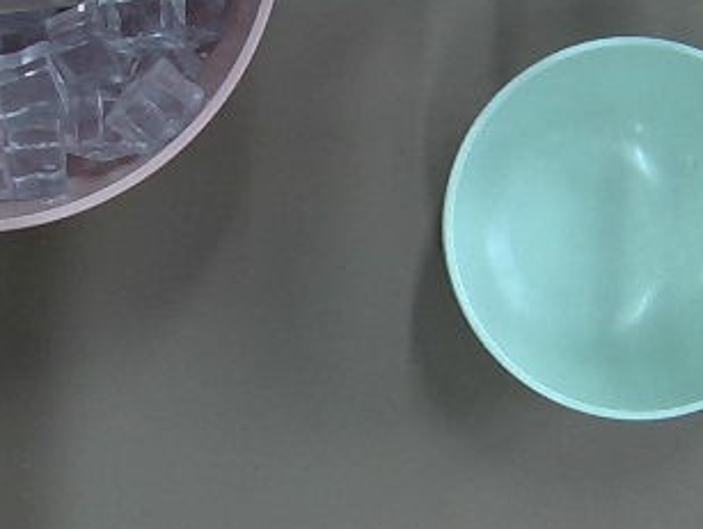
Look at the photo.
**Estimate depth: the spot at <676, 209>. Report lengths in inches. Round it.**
The depth is 17 in.

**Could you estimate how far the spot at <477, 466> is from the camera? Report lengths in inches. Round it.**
Approximately 17 in.

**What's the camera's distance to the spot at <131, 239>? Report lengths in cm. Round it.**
Somewhere near 41 cm.

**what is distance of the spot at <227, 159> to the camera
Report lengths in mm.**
It's 423 mm away.

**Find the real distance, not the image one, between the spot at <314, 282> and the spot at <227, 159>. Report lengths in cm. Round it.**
Roughly 6 cm in a straight line.

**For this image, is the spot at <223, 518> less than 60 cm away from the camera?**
Yes

